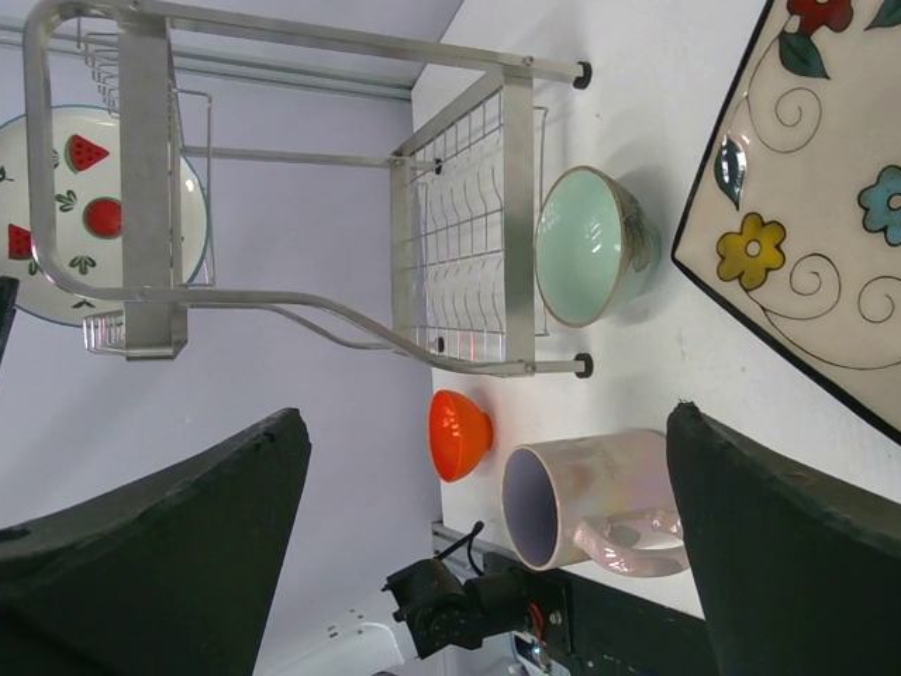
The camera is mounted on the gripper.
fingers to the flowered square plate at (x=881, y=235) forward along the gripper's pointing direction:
0.149 m
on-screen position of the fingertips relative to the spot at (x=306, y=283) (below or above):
below
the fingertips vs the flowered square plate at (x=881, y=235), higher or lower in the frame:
lower
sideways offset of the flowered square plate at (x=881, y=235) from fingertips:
right: 0.194 m
